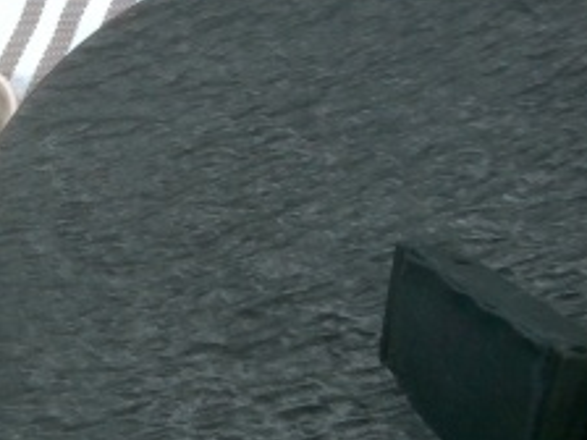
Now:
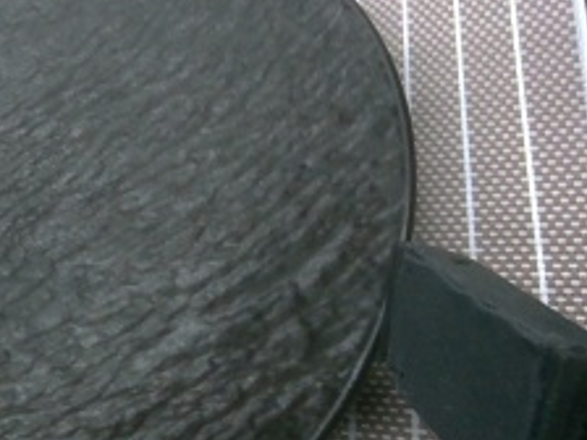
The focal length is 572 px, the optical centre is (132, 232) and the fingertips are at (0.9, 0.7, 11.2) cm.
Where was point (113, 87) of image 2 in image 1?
[383, 118]
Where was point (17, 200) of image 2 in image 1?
[246, 218]
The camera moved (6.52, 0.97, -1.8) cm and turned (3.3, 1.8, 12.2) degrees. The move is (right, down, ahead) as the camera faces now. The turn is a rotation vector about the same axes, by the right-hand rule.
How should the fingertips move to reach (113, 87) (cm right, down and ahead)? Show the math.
In image 1: (383, 118)
Lens distortion: small
With the camera's turn undone = (383, 118) rotated by (-3.3, -1.8, -12.2) degrees = (334, 106)
Shift in x = 334 - 113 = 221 px
Pixels from centre = 334 - 132 = 202 px
Depth = (focal length × move right - pixels from centre × move ahead) / shift = (572 × 6.52 - 202 × (-1.8)) / 221 = (3729.44 - (-363.6)) / 221 = 4093.04 / 221 = 18.5 cm
Right of the camera = (x - centre x) × depth / focal length = (113 - 132) × 18.5 / 572 = -0.6 cm
Down from the camera = (y - centre y) × depth / focal length = (87 - 232) × 18.5 / 572 = -4.7 cm
Offset = (right, down, depth) - fingertips = (-0.6, -4.7, 18.5) - (0.9, 0.7, 11.2) = (-1.5, -5.4, 7.3) cm
Is that point where the fingertips would close? no
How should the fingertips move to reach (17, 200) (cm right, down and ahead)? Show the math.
In image 1: (246, 218)
Lens distortion: small
With the camera's turn undone = (246, 218) rotated by (-3.3, -1.8, -12.2) degrees = (225, 229)
Shift in x = 225 - 17 = 208 px
Pixels from centre = 225 - 132 = 93 px
Depth = (focal length × move right - pixels from centre × move ahead) / shift = (572 × 6.52 - 93 × (-1.8)) / 208 = (3729.44 - (-167.4)) / 208 = 3896.84 / 208 = 18.7 cm
Right of the camera = (x - centre x) × depth / focal length = (17 - 132) × 18.7 / 572 = -3.8 cm
Down from the camera = (y - centre y) × depth / focal length = (200 - 232) × 18.7 / 572 = -1.0 cm
Offset = (right, down, depth) - fingertips = (-3.8, -1.0, 18.7) - (0.9, 0.7, 11.2) = (-4.7, -1.7, 7.5) cm
Is that point where the fingertips would close? no
